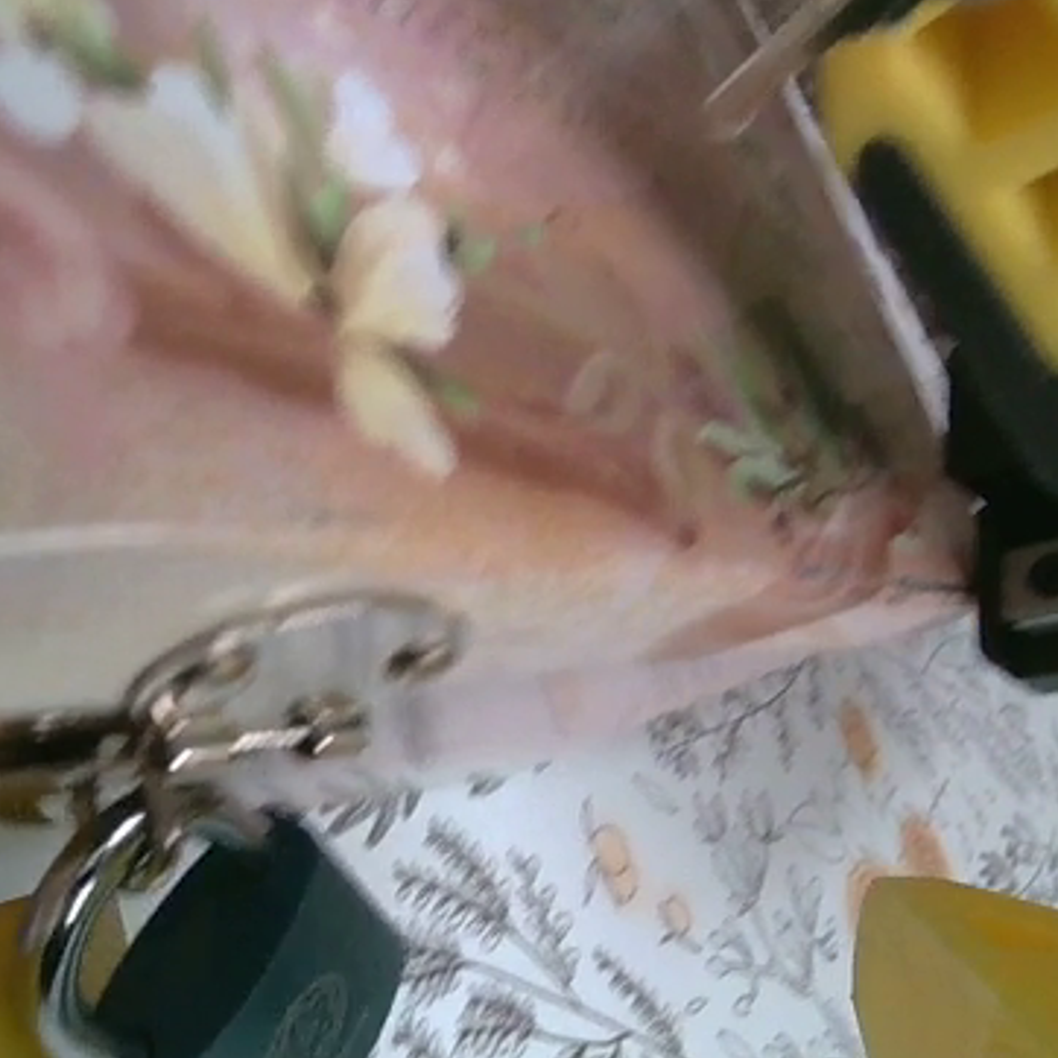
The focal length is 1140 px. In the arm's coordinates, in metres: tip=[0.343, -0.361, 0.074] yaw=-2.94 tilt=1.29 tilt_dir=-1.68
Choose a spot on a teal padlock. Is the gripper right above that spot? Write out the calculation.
Teal padlock: at (232, 998)
Spot straight below the gripper: (426, 956)
Offset right in the picture ≈ -0.020 m
Offset up in the picture ≈ -0.008 m
Picture right, in the arm's axes = (cos(yaw), sin(yaw)) = (cos(-2.94), sin(-2.94)) = (-0.980, -0.200)
Picture up, in the arm's axes = (-sin(yaw), cos(yaw)) = (0.200, -0.980)
Move = offset right × picture right + offset up × picture up = -0.020 × (-0.980, -0.200) + (-0.008) × (0.200, -0.980) = (0.018, 0.012) m
Goal = tip + move = (0.343, -0.361) + (0.018, 0.012) = (0.361, -0.349) m
Length of the move = √(0.018² + 0.012²) = 0.022 m
Lined up (within 0.02 m)? 0.022 ≥ 0.02, so no
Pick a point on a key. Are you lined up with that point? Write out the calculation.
Key: at (813, 33)
Spot straight below the gripper: (426, 956)
Offset right in the picture ≈ -0.021 m (as if seen from straight overhead; perspective puts the point's pixel right of the landing spot)
Offset up in the picture ≈ 0.046 m
Picture right, in the arm's axes = (cos(yaw), sin(yaw)) = (cos(-2.94), sin(-2.94)) = (-0.980, -0.200)
Picture up, in the arm's axes = (-sin(yaw), cos(yaw)) = (0.200, -0.980)
Move = offset right × picture right + offset up × picture up = -0.021 × (-0.980, -0.200) + 0.046 × (0.200, -0.980) = (0.030, -0.041) m
Goal = tip + move = (0.343, -0.361) + (0.030, -0.041) = (0.373, -0.402) m
Length of the move = √(0.030² + (-0.041)²) = 0.051 m
Lined up (within 0.02 m)? 0.051 ≥ 0.02, so no
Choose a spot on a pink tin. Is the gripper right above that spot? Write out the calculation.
Pink tin: at (115, 311)
Spot straight below the gripper: (426, 956)
Offset right in the picture ≈ -0.056 m
Offset up in the picture ≈ 0.006 m
Picture right, in the arm's axes = (cos(yaw), sin(yaw)) = (cos(-2.94), sin(-2.94)) = (-0.980, -0.200)
Picture up, in the arm's axes = (-sin(yaw), cos(yaw)) = (0.200, -0.980)
Move = offset right × picture right + offset up × picture up = -0.056 × (-0.980, -0.200) + 0.006 × (0.200, -0.980) = (0.056, 0.005) m
Goal = tip + move = (0.343, -0.361) + (0.056, 0.005) = (0.399, -0.356) m
Length of the move = √(0.056² + 0.005²) = 0.056 m
Lined up (within 0.02 m)? 0.056 ≥ 0.02, so no
